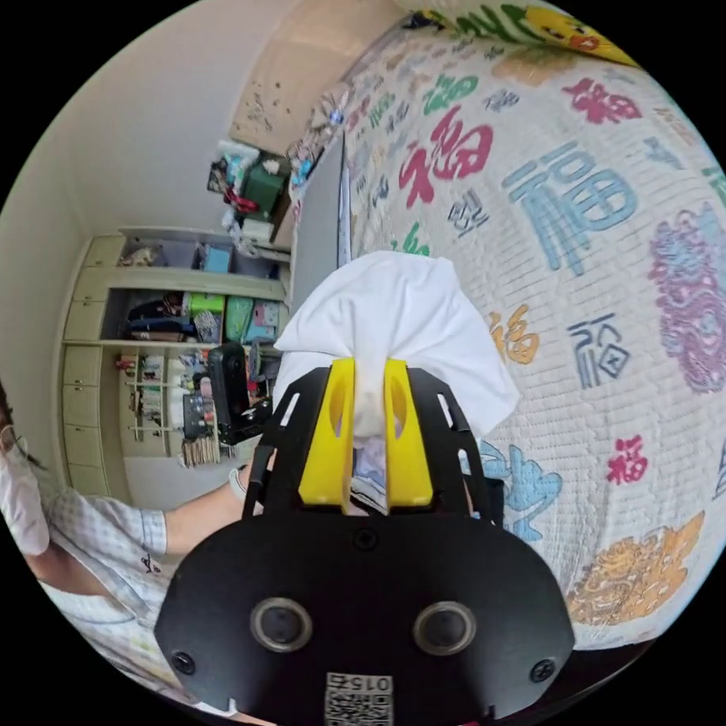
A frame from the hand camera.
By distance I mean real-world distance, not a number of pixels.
1. What is the direct line distance between the spot at pixel (256, 301) and the spot at pixel (255, 272)? Roughly is fine.
About 0.5 m, straight-line.
2. Would you say the spot at pixel (333, 224) or the spot at pixel (184, 489) is farther from the camera?
The spot at pixel (184, 489) sits farther back.
3. What distance is the spot at pixel (256, 301) from the camera at? Roughly is fine.
2.4 m from the camera.
